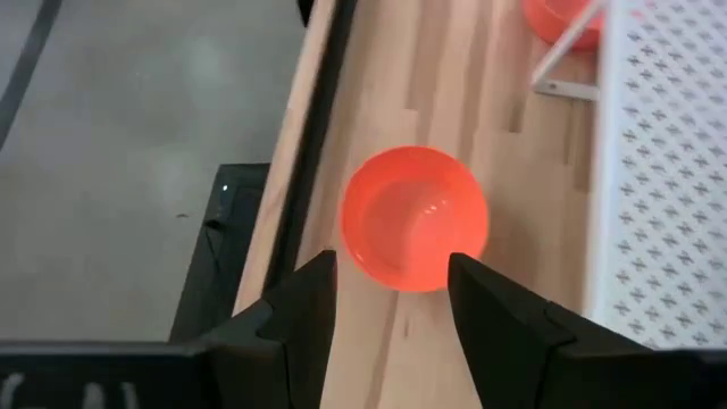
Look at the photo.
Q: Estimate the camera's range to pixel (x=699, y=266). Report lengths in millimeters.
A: 195
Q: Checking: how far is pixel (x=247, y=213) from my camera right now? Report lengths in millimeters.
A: 692
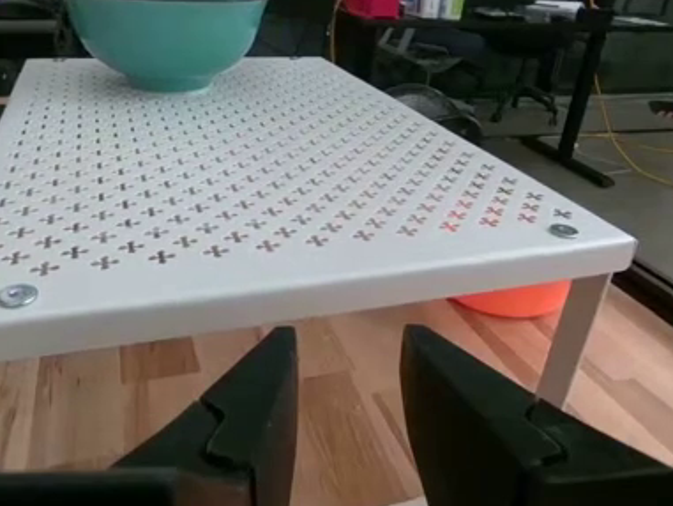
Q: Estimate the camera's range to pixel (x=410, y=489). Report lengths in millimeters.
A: 264
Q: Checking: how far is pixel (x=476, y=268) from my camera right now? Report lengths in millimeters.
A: 179
